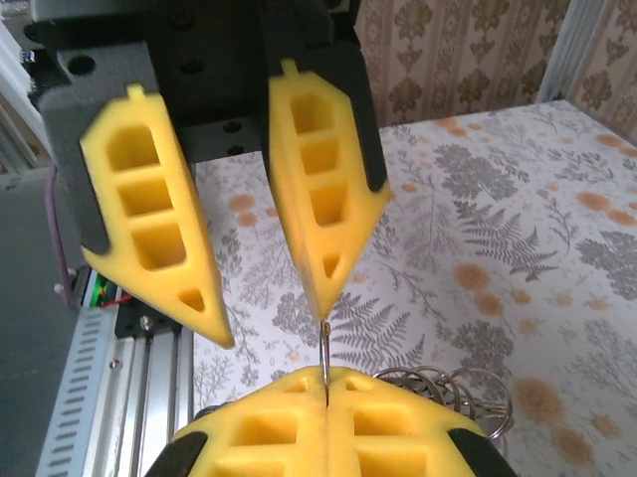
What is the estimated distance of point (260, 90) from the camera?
0.12 m

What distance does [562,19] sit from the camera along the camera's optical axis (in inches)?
27.96

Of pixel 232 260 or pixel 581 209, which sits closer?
pixel 232 260

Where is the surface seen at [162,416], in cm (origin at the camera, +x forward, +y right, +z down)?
(35.6, -14.7, 16.6)

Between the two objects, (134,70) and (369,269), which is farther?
(369,269)

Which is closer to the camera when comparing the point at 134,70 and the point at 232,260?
the point at 134,70

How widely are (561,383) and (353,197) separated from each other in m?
0.37

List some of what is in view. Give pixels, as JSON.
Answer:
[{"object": "keyring", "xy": [324, 350]}]

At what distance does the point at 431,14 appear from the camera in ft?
2.15

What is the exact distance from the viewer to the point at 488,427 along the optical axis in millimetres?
334

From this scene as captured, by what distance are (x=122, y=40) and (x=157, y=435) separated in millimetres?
349

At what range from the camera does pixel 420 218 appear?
0.53 meters

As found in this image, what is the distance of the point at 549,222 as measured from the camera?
511 mm

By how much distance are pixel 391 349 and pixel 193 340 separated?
0.21m

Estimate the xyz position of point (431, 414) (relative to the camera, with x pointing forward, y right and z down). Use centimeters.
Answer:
(6.7, 1.9, 3.1)

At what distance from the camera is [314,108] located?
106 mm

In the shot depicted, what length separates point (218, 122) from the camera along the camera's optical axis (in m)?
0.14

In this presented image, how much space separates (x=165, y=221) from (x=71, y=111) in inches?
1.30
